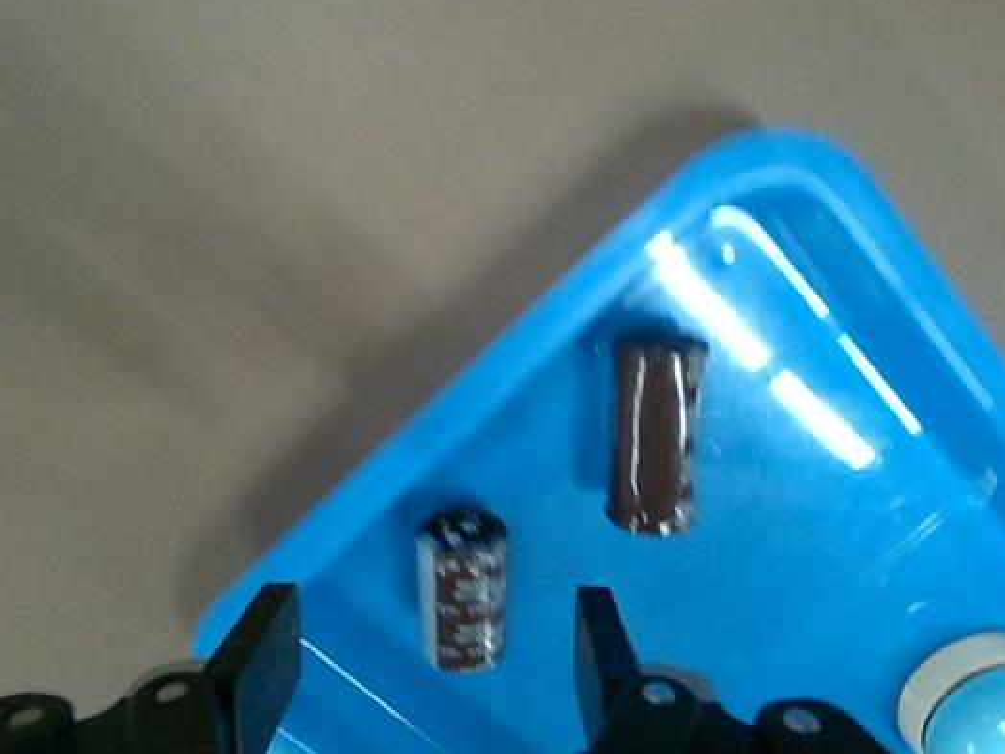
The capacitor at column 461, row 589 to the bell at column 996, row 735, how far, in millimeters? Use a full sentence.
The distance from the capacitor at column 461, row 589 to the bell at column 996, row 735 is 203 mm.
What gripper opening do I need for the capacitor at column 461, row 589, in millimeters? Use a full sentence.
Side to side, the width of the capacitor at column 461, row 589 is about 29 mm.
Looking at this picture, how long is the capacitor at column 461, row 589, in millimeters? Use a full sentence.
The span of the capacitor at column 461, row 589 along its longest direction is 53 mm.
Could you estimate how far the bell at column 996, row 735 is from the camera, in millimeters? Use a full sentence.
As far as I can tell, the bell at column 996, row 735 is 265 mm from the camera.
